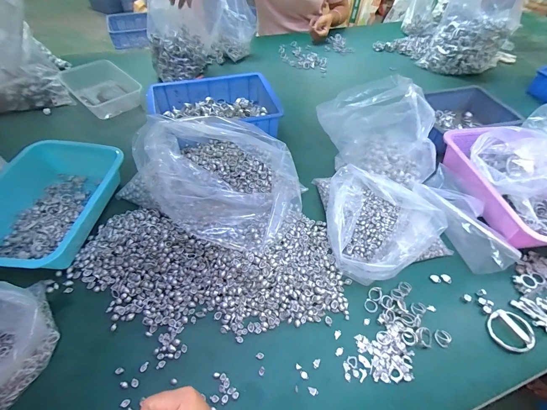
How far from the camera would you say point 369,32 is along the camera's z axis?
3.550 feet

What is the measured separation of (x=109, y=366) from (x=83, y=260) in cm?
18.7

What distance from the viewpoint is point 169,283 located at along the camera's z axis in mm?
455

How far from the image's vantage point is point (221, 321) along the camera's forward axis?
1.400 ft

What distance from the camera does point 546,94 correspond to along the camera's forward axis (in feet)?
2.662

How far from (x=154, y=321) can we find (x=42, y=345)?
0.150m

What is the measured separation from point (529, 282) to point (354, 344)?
329 mm

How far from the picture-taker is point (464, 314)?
1.458ft

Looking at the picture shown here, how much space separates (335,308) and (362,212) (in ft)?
0.590

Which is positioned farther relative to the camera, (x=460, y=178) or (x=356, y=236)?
(x=460, y=178)

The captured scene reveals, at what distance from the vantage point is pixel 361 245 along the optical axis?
0.490 meters

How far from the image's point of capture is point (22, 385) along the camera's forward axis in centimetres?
37.0

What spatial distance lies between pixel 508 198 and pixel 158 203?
2.211 feet

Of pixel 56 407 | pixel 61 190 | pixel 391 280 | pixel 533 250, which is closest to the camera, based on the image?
pixel 56 407

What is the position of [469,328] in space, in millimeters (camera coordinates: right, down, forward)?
(305, 192, 430)

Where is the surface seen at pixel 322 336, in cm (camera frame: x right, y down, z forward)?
(7.5, 19.9, 41.8)

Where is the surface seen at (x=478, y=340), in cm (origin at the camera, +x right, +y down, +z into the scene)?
(31.2, 20.5, 41.9)

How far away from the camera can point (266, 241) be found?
474 millimetres

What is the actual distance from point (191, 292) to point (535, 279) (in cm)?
58.5

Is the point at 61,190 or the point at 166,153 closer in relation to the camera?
the point at 166,153

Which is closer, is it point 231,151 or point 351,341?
point 351,341

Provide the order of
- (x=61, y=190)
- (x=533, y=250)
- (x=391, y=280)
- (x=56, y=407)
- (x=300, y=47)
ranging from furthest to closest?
(x=300, y=47) > (x=61, y=190) > (x=533, y=250) > (x=391, y=280) > (x=56, y=407)

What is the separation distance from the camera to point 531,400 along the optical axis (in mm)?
885
